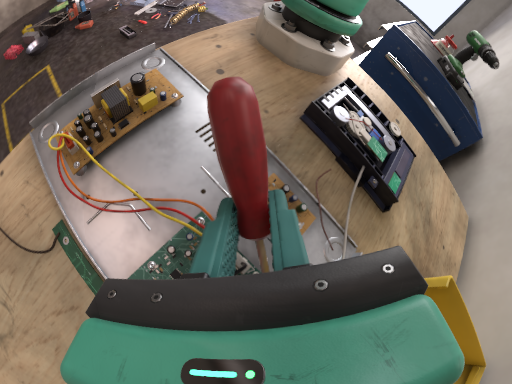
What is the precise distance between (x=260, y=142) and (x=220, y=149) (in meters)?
0.022

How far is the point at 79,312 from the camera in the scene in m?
0.134

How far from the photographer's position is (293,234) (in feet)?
0.323

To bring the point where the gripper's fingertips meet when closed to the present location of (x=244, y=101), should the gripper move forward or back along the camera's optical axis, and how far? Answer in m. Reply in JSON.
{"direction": "back", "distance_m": 0.045}

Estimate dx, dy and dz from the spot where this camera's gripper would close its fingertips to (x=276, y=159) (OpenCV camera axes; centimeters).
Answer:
(2.3, -4.3, 7.5)

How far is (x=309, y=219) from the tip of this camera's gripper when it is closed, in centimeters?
8.1

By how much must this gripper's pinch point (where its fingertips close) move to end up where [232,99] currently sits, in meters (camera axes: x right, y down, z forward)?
(-0.011, -0.057, -0.046)

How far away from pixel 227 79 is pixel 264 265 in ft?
0.408

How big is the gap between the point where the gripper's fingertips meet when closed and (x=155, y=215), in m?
0.093

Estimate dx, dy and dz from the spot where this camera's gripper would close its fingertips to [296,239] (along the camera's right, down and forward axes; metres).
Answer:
(0.019, 0.011, -0.058)

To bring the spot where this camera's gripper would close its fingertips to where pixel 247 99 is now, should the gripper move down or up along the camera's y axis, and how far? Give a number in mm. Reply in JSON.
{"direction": "up", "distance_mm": 58}

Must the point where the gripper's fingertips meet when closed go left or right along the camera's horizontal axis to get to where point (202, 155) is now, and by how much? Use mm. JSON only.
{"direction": "left", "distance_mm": 51}

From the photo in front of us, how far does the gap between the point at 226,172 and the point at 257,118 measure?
0.035 meters

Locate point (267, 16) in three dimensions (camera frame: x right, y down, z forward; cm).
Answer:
(1.7, -26.5, 25.8)

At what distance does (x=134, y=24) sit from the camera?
1.353 metres

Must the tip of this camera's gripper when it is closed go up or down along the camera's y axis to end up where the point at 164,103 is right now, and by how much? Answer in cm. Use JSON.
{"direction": "up", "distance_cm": 10.2}

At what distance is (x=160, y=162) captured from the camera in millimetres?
195

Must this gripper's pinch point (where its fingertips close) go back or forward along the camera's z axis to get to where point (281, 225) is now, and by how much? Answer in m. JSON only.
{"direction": "back", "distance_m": 0.046}

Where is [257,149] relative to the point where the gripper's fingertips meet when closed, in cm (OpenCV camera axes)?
(0.2, -3.3, -3.4)

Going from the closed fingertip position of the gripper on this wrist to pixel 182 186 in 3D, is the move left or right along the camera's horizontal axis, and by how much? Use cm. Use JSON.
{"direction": "left", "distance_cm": 6.6}
